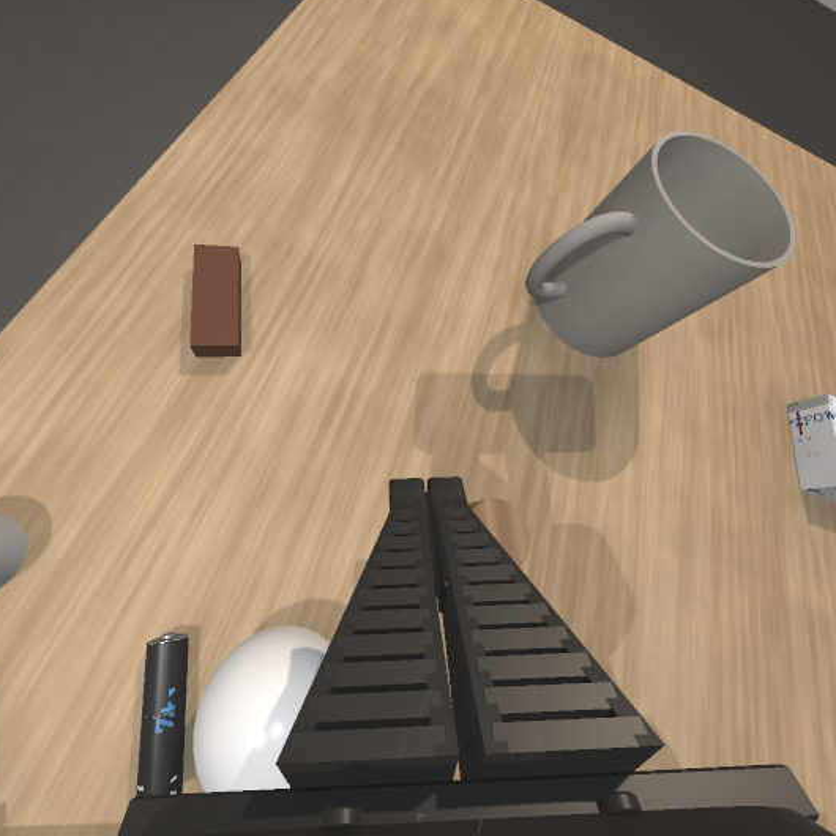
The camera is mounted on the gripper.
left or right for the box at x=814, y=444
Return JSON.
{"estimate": "right"}
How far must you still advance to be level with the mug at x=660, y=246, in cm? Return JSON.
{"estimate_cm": 11.4}
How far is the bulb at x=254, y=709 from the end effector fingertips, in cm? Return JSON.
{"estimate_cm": 8.4}
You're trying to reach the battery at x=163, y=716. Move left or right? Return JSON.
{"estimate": "left"}
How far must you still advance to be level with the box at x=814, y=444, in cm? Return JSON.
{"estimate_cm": 11.8}
